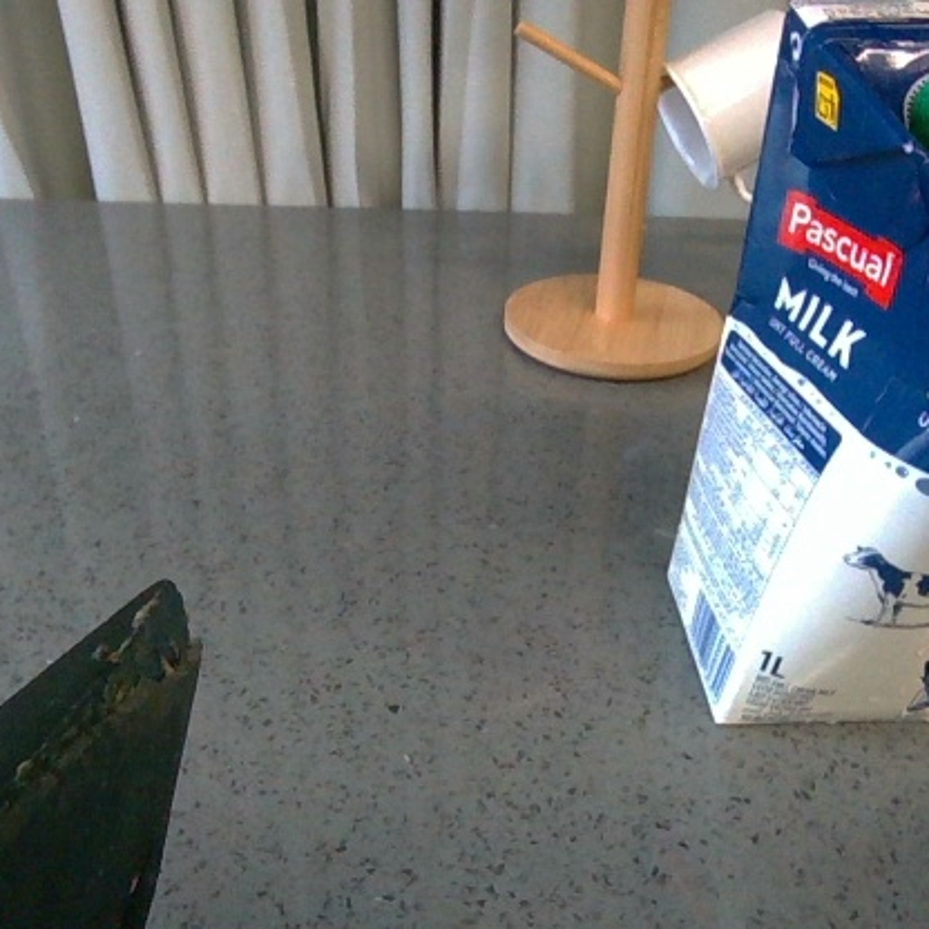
remaining TCP advance to the cup at 717,101 (cm) = 37
the wooden mug tree at 608,324 distance to camera (cm) = 51
lateral gap from the fingertips to the cup at 717,101 (cm; count right as positive) = 11
the wooden mug tree at 608,324 lateral displacement from the jaws (cm; positive means right) = 7
